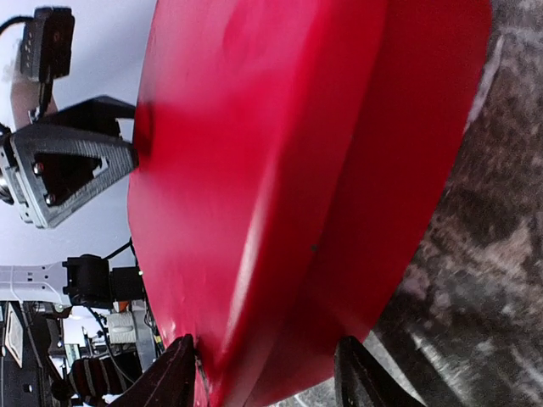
> Could you tell me the side and height adjustment to line the gripper up with the box at <288, 153>? Report lengths in centimetres.
right by 0.4, up by 7.4
